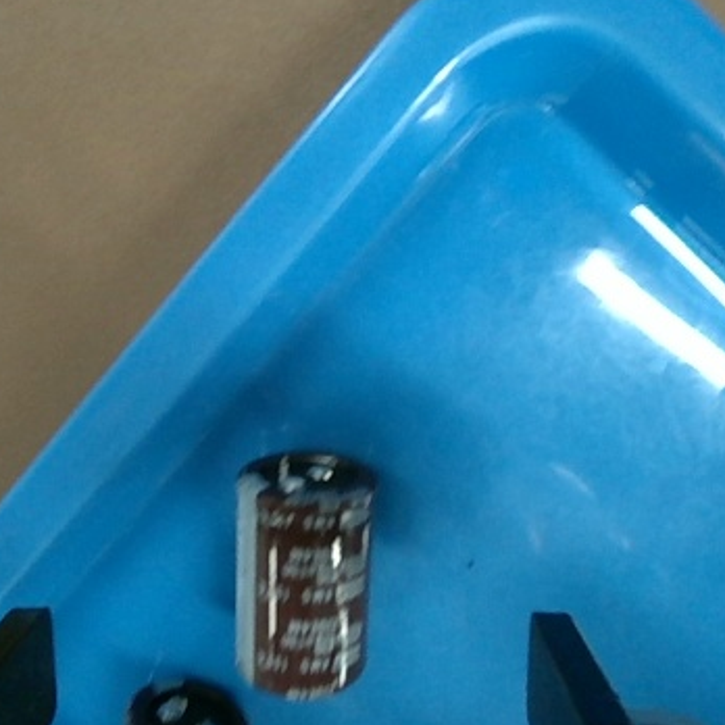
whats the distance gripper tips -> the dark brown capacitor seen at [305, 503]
3.2 centimetres

